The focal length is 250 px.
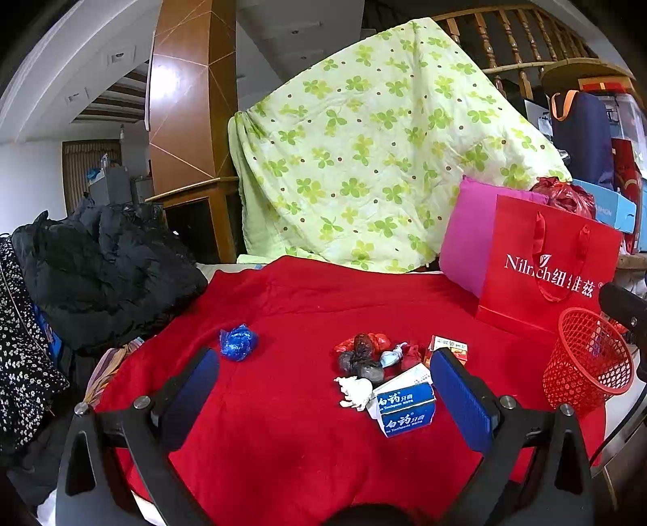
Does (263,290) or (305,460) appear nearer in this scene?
(305,460)

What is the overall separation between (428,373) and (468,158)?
788 millimetres

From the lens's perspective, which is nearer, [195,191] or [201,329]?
[201,329]

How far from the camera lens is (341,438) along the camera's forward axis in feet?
1.113

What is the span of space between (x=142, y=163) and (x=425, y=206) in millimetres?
4391

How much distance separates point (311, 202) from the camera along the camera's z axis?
109.1cm

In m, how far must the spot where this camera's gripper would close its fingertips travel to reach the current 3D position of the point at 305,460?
0.305

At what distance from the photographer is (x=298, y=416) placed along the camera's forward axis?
1.277 ft

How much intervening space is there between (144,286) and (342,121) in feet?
3.476

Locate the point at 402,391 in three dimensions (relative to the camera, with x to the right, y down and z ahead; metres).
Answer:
(0.125, 0.178, 0.344)

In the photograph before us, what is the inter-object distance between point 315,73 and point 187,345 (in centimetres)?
129.1

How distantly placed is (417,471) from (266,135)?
1.310 m

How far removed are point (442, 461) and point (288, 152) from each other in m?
1.218

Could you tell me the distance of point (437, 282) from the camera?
811mm

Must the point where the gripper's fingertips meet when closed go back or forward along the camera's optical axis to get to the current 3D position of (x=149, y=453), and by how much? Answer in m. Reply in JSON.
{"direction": "back", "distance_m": 0.089}

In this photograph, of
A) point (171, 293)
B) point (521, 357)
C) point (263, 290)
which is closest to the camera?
point (521, 357)

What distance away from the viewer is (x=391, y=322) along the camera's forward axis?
62.8cm

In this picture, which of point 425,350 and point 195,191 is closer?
point 425,350

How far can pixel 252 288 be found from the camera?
767 mm

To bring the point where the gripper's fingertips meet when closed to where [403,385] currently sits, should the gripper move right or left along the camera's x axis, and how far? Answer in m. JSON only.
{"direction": "right", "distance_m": 0.136}

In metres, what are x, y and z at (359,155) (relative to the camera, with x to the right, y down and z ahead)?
(0.172, -0.567, 1.046)

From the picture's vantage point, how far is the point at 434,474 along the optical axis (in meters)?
0.245

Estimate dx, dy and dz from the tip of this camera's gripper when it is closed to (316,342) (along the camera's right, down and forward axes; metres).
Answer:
(-0.013, 0.125, 0.457)

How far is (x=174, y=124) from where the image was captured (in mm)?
838

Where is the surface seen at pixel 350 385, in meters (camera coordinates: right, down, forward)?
(0.050, 0.192, 0.408)

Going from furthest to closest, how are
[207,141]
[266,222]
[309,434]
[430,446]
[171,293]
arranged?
1. [266,222]
2. [207,141]
3. [171,293]
4. [309,434]
5. [430,446]

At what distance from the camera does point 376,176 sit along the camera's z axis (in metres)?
1.071
